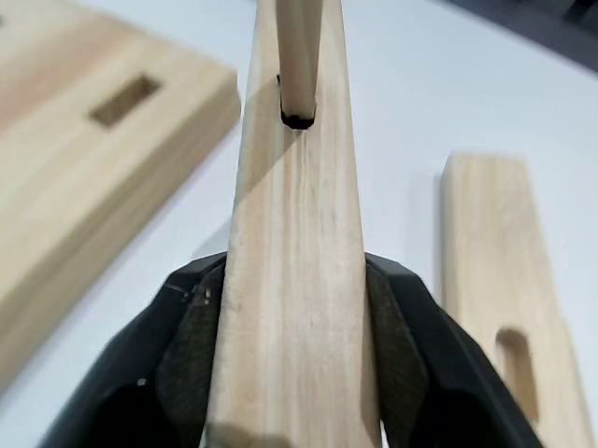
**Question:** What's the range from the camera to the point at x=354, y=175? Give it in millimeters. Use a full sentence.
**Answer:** The distance from the camera to the point at x=354, y=175 comes out to 98 millimetres.

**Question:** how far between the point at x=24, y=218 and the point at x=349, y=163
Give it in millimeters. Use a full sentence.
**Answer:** Measured point to point, the point at x=24, y=218 and the point at x=349, y=163 are 114 millimetres apart.

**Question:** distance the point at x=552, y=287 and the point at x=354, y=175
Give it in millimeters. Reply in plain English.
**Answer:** Straight-line distance, the point at x=552, y=287 to the point at x=354, y=175: 109 millimetres.

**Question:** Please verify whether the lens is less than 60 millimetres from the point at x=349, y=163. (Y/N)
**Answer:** N

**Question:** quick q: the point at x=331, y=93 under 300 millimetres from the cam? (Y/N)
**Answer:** Y

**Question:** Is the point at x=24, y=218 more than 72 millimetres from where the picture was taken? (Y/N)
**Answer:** Y

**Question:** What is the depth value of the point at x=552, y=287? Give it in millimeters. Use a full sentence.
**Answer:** The range from the camera to the point at x=552, y=287 is 127 millimetres.

